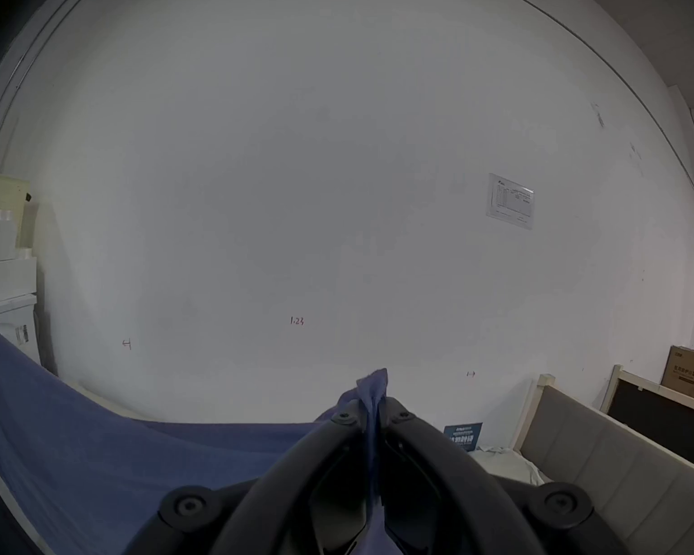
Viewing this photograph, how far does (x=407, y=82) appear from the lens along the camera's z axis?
0.72m

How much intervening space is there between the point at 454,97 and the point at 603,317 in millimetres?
1255

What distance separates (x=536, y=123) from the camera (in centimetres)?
76.5

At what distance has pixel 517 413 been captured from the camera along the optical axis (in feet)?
2.67

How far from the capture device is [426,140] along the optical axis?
0.73 m

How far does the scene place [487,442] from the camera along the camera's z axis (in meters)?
0.81

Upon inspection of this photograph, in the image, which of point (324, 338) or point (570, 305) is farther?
point (570, 305)

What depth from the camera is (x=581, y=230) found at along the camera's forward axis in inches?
31.52

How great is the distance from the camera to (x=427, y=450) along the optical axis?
0.201 ft

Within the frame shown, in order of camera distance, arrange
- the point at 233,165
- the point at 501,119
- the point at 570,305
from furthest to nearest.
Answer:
the point at 570,305, the point at 501,119, the point at 233,165

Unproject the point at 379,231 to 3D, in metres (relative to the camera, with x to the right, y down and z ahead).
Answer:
(0.092, -0.134, 0.738)

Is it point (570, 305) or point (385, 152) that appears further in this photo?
point (570, 305)

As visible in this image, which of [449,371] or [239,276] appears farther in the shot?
[449,371]

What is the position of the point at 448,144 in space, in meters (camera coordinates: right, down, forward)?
(0.325, -0.451, 0.741)

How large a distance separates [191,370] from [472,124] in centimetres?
126.8

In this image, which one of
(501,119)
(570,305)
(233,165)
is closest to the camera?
(233,165)

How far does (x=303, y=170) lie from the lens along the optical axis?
0.71 m

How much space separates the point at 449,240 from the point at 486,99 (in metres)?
0.62

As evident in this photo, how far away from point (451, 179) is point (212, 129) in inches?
31.08

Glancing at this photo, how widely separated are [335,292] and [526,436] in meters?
0.93

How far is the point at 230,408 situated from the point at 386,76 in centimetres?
122.7

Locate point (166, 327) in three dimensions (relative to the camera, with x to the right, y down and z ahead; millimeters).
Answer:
(-587, 151, 696)

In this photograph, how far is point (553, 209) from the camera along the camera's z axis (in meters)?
0.78
